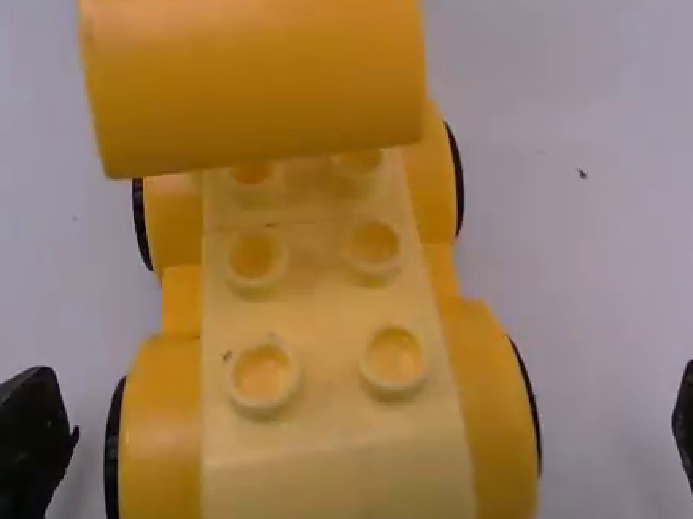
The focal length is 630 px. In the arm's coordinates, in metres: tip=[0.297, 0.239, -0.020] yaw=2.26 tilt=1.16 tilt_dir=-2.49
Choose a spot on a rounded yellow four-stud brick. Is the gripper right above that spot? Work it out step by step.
Rounded yellow four-stud brick: at (247, 21)
Spot straight below the gripper: (372, 399)
Offset right in the image ≈ -0.015 m
Offset up in the image ≈ 0.013 m
Image right, in the arm's axes = (cos(yaw), sin(yaw)) = (cos(2.26), sin(2.26)) = (-0.636, 0.772)
Image up, in the arm's axes = (-sin(yaw), cos(yaw)) = (-0.772, -0.636)
Move = offset right × image right + offset up × image up = -0.015 × (-0.636, 0.772) + 0.013 × (-0.772, -0.636) = (0.000, -0.020) m
Goal = tip + move = (0.297, 0.239) + (0.000, -0.020) = (0.297, 0.219) m
Distance to move = √(0.000² + (-0.020)²) = 0.02000 m
Lined up (within 0.02 m)? 0.02000 ≥ 0.02, so no
